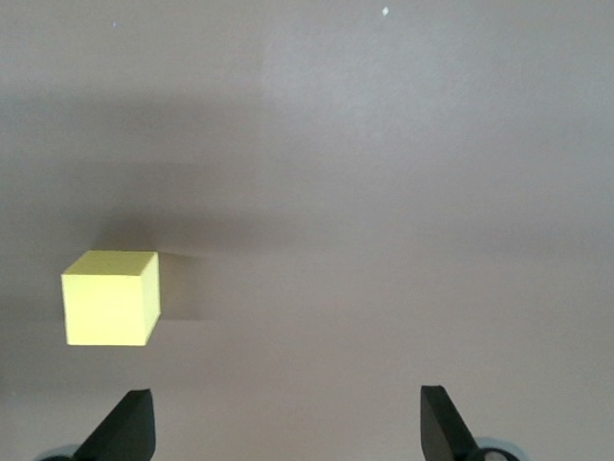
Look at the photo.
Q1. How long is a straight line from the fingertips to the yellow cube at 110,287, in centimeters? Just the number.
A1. 24.6

